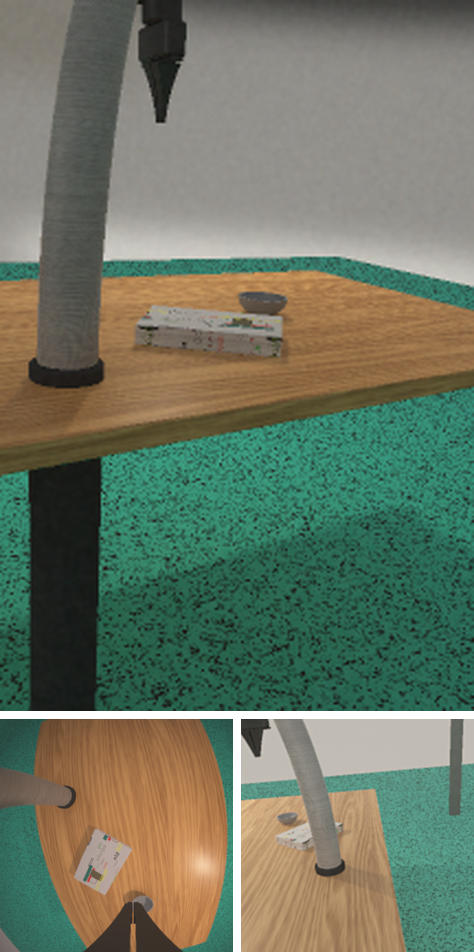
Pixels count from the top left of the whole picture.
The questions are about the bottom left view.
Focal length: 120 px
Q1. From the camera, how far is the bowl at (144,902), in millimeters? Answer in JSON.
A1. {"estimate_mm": 453}

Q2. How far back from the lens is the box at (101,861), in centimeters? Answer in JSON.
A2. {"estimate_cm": 42.9}

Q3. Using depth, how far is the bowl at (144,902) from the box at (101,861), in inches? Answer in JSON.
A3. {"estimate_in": 9.9}

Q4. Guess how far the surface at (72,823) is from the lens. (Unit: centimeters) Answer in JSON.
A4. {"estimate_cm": 46.1}

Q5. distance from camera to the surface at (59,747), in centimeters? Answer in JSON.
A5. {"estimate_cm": 43.5}

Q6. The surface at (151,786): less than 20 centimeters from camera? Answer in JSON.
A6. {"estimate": false}

